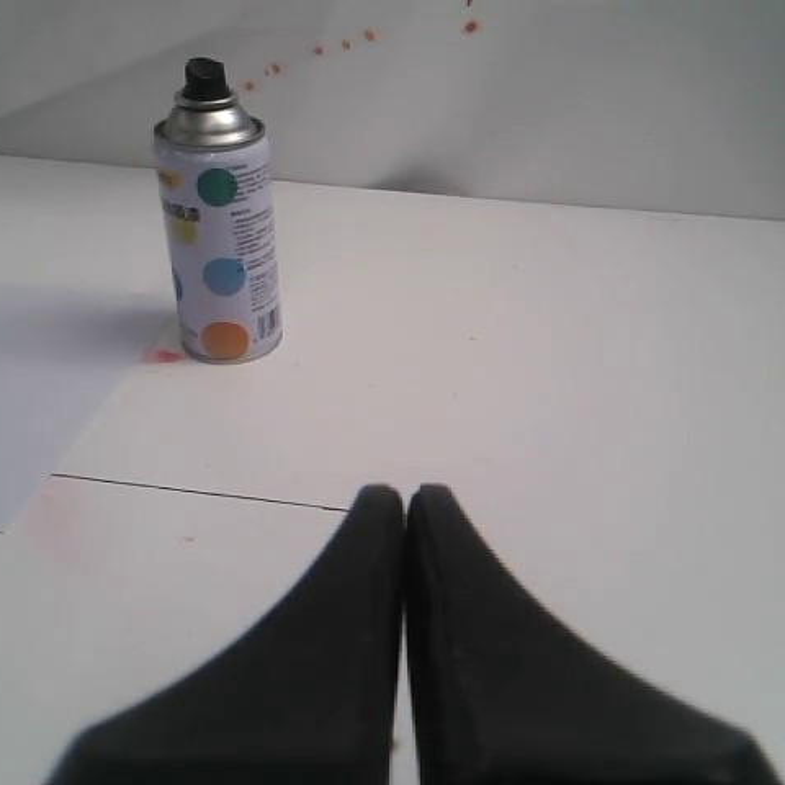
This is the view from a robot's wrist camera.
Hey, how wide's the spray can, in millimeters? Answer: 58 mm.
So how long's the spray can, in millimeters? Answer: 169 mm.
